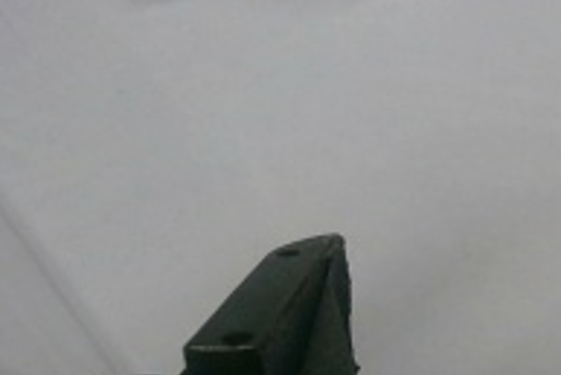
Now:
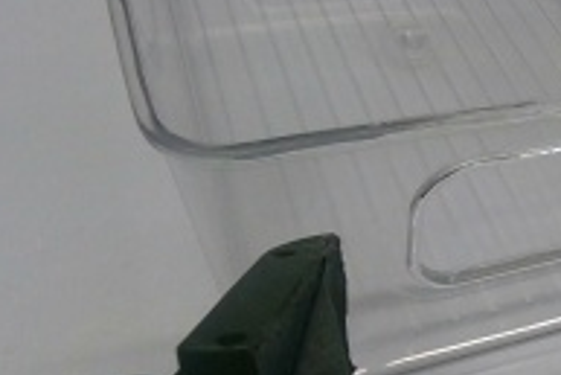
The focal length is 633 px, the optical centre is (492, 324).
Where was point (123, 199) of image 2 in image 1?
out of view
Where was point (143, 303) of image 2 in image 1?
out of view
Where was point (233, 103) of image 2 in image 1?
out of view
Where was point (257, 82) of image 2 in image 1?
out of view
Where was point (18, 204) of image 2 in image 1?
out of view
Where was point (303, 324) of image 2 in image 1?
on the gripper
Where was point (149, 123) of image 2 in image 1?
out of view
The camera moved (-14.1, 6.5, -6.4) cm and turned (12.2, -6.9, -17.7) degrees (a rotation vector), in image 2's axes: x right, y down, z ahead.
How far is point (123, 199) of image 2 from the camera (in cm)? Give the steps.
Match in image 1: out of view, so can't triangulate
Estimated depth: about 17.5 cm
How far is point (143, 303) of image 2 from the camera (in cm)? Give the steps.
Match in image 1: out of view, so can't triangulate
Estimated depth: about 15.9 cm
